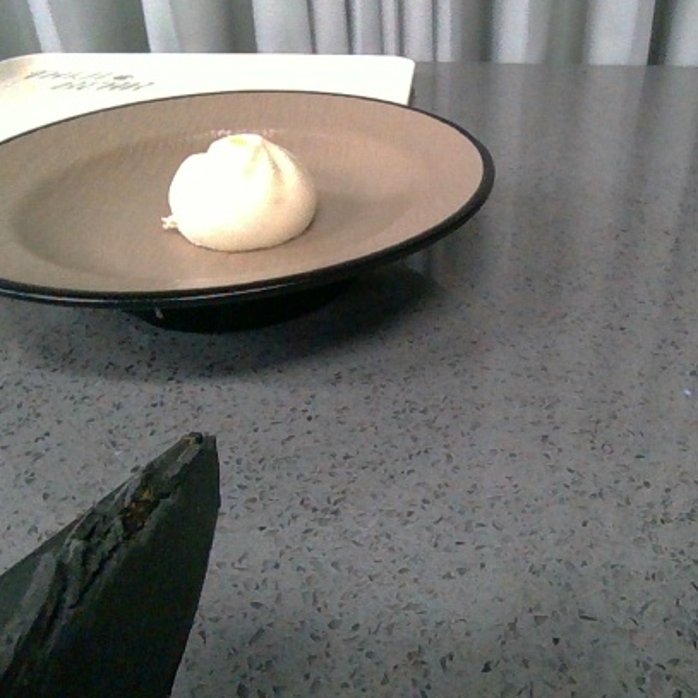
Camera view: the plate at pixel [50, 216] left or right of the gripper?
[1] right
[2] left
2
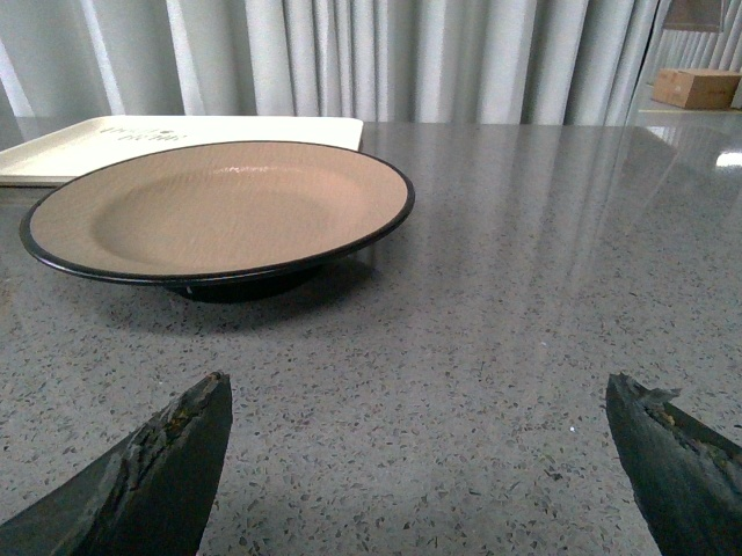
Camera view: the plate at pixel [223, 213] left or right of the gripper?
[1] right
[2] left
2
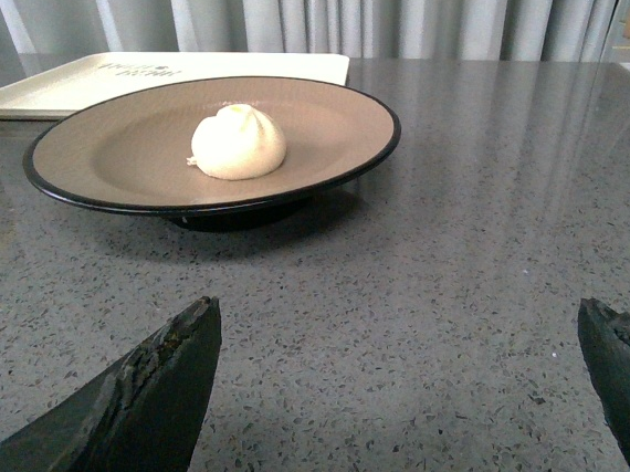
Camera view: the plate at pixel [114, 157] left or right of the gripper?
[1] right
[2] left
2
